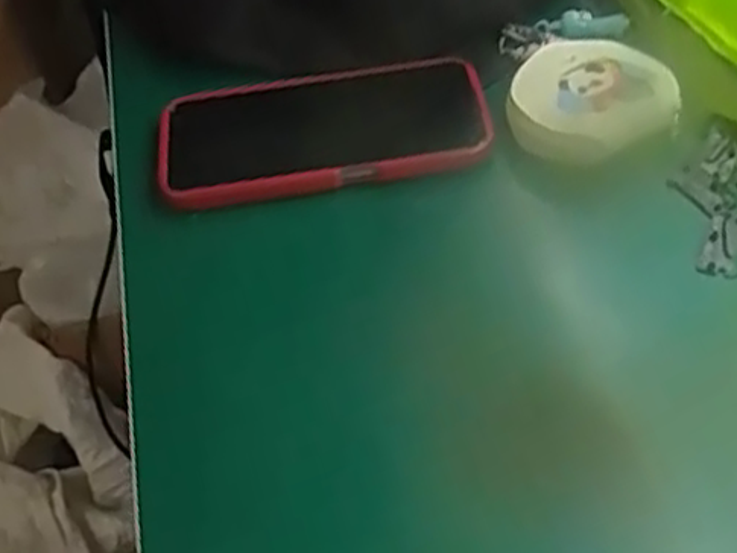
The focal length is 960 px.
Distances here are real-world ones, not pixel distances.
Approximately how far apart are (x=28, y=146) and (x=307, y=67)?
0.53 metres

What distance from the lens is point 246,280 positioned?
1.507ft

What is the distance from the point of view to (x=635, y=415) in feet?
1.29

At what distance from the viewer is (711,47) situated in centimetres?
47.7

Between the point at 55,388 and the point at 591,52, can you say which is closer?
the point at 591,52

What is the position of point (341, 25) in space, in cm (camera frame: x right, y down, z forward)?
(-1.5, -13.5, 51.9)

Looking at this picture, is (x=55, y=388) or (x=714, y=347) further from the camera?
(x=55, y=388)

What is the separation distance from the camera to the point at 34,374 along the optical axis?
89.6cm

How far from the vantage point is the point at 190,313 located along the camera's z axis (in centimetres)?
44.8

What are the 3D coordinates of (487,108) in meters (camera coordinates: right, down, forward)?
(0.061, -0.086, 0.494)

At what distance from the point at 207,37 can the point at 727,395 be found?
1.123 feet

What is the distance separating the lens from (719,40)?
466 mm

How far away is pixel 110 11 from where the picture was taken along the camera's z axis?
2.019 ft

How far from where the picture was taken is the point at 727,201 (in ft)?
1.46

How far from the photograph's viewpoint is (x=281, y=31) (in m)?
0.54

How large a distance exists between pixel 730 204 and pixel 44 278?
24.42 inches

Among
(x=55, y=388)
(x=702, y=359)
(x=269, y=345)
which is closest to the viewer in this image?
(x=702, y=359)

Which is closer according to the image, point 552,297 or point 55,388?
point 552,297

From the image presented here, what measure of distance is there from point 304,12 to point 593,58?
160 millimetres

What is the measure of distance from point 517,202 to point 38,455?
640mm

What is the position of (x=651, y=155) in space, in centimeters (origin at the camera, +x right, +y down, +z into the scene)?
(13.5, -5.8, 46.1)

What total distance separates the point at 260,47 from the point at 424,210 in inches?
5.72

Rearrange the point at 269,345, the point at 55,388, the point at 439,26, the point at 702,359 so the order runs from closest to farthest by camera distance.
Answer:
the point at 702,359
the point at 269,345
the point at 439,26
the point at 55,388
